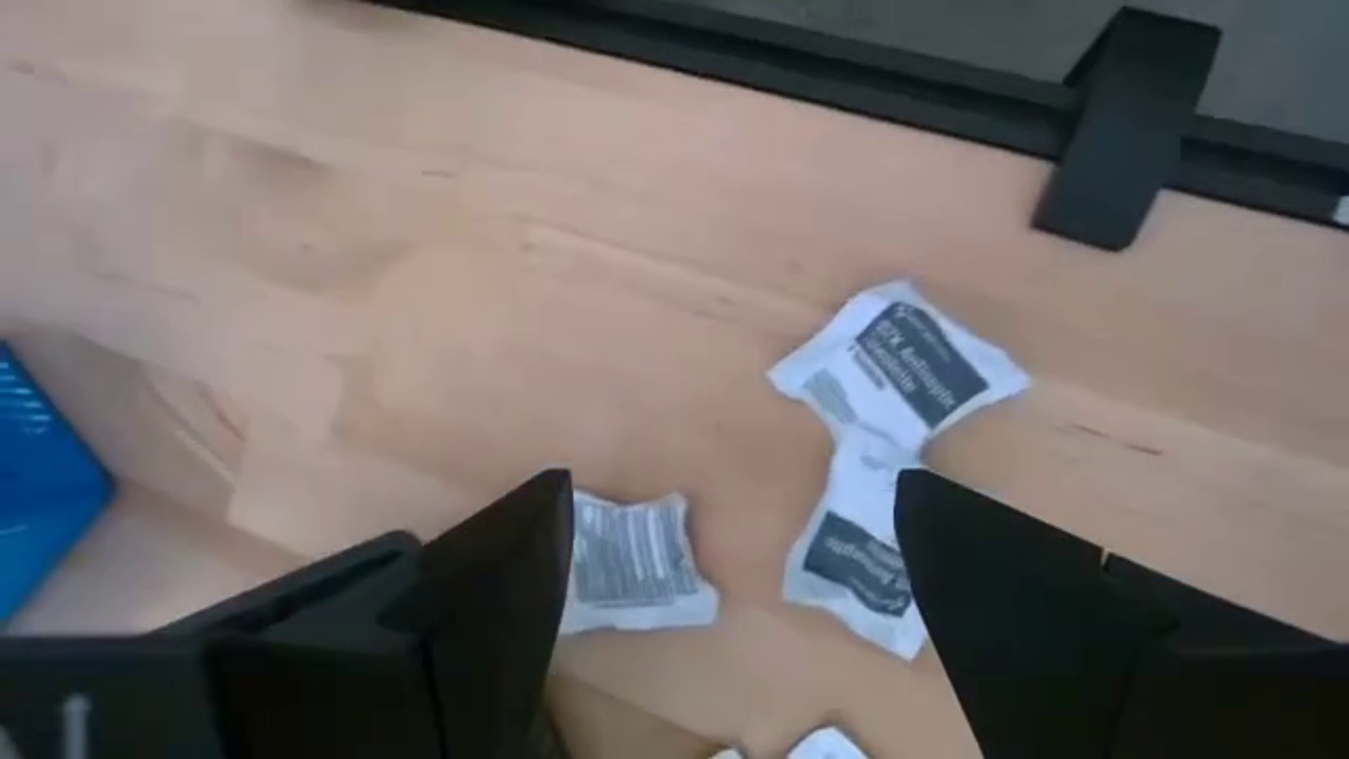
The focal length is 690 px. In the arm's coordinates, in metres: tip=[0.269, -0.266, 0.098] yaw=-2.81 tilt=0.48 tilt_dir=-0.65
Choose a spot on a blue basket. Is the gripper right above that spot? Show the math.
Blue basket: pixel (53, 477)
Where the gripper would land: (809, 464)
Error right in the picture ≈ -0.269 m
Error up in the picture ≈ -0.007 m
Picture right, in the arm's axes = (cos(yaw), sin(yaw)) = (cos(-2.81), sin(-2.81)) = (-0.946, -0.326)
Picture up, in the arm's axes = (-sin(yaw), cos(yaw)) = (0.326, -0.946)
Move = error right · picture right + error up · picture up = -0.269 · (-0.946, -0.326) + (-0.007) · (0.326, -0.946) = (0.252, 0.094) m
New position = tip + move = (0.269, -0.266) + (0.252, 0.094) = (0.521, -0.172) m
Length of the move = √(0.252² + 0.094²) = 0.269 m
Lined up (within 0.02 m)? 0.269 ≥ 0.02, so no
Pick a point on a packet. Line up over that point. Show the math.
Packet: pixel (639, 589)
Where the gripper would land: (809, 464)
Error right in the picture ≈ -0.052 m
Error up in the picture ≈ -0.039 m
Picture right, in the arm's axes = (cos(yaw), sin(yaw)) = (cos(-2.81), sin(-2.81)) = (-0.946, -0.326)
Picture up, in the arm's axes = (-sin(yaw), cos(yaw)) = (0.326, -0.946)
Move = error right · picture right + error up · picture up = -0.052 · (-0.946, -0.326) + (-0.039) · (0.326, -0.946) = (0.036, 0.054) m
New position = tip + move = (0.269, -0.266) + (0.036, 0.054) = (0.305, -0.212) m
Length of the move = √(0.036² + 0.054²) = 0.065 m
Lined up to begin with (within 0.02 m)? 0.065 ≥ 0.02, so no
